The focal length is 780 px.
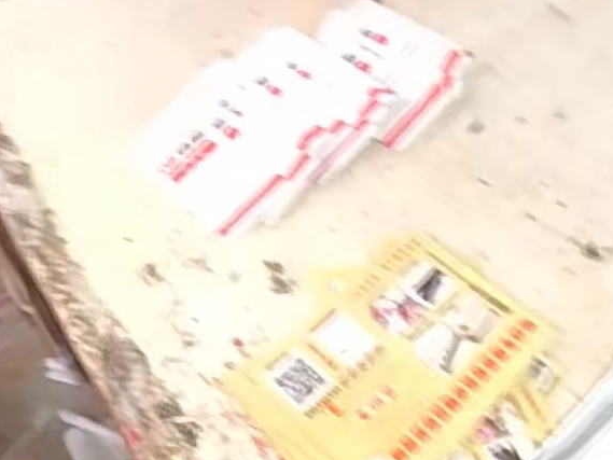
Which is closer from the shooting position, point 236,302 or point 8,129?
point 236,302

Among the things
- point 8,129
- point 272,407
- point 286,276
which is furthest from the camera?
point 8,129

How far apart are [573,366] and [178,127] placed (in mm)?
284

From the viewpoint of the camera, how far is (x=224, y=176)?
0.499 metres

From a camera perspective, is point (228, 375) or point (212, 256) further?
point (212, 256)

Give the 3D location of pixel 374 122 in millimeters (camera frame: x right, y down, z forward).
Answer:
(43, -69, 516)

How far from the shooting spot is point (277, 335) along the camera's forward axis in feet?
1.435

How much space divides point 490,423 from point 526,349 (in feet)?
0.159

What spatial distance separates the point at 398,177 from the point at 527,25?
17.9 cm

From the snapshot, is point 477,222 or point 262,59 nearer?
point 477,222

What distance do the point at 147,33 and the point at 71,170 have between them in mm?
137

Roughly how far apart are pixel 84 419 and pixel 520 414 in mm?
935

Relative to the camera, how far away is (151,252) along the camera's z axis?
47.0 cm

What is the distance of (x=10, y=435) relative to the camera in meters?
1.187

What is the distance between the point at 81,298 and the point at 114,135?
0.129 metres

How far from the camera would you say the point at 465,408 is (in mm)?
413

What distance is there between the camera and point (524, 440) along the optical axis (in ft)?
1.322

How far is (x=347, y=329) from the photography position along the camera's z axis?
437mm

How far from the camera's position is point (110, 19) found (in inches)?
23.13

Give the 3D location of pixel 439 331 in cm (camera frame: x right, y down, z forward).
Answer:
(7.4, 5.7, 43.9)

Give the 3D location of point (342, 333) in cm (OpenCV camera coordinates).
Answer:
(2.0, 5.8, 43.5)

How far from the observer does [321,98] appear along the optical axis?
0.526 metres

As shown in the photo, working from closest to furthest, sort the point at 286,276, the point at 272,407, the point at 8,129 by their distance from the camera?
the point at 272,407 → the point at 286,276 → the point at 8,129
